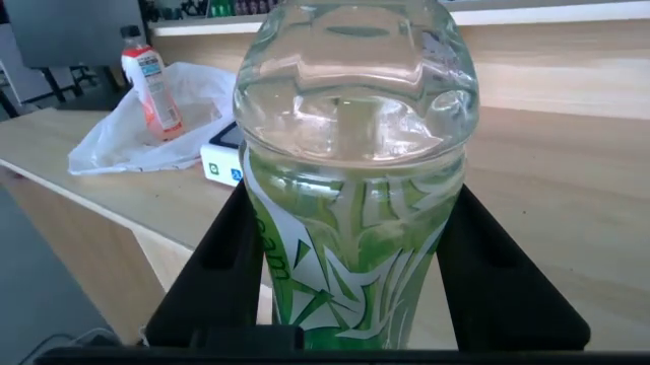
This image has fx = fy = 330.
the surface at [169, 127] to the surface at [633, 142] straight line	0.758 m
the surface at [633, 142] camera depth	0.459 m
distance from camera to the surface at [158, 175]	0.552 m
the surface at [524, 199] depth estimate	0.397 m
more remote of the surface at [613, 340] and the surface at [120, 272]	the surface at [120, 272]
